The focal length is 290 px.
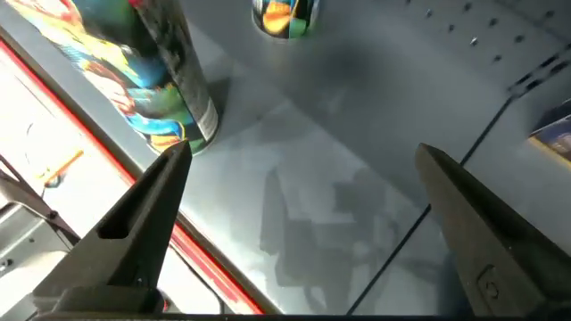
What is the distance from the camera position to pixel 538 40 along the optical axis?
0.843ft

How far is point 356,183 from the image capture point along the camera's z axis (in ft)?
0.82

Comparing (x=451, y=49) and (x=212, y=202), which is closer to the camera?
(x=212, y=202)

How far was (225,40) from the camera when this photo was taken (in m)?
0.30

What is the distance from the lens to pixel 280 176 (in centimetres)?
25.0

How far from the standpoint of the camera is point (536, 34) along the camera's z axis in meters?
0.25

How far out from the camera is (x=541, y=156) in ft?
0.89

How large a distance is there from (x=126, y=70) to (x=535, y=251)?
0.532ft

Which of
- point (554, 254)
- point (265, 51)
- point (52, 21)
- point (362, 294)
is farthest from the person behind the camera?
point (265, 51)

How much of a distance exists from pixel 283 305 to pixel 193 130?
0.473 ft

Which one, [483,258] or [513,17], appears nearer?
[483,258]

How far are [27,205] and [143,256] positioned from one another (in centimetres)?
39.4

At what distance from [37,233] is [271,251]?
0.32m

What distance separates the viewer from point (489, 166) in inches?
10.41

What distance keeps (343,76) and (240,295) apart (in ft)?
0.70

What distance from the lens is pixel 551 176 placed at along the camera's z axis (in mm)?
265

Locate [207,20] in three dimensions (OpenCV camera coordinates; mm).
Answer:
(-80, -146, 305)

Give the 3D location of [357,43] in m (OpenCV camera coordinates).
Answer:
(0.074, -0.120, 0.301)

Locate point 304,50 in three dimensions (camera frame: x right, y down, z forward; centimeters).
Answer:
(2.0, -11.1, 29.5)

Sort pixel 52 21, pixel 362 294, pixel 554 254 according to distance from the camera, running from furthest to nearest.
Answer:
pixel 362 294, pixel 52 21, pixel 554 254

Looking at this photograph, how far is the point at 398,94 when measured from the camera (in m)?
0.28

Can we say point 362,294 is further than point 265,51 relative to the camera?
No

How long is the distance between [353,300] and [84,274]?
0.657ft
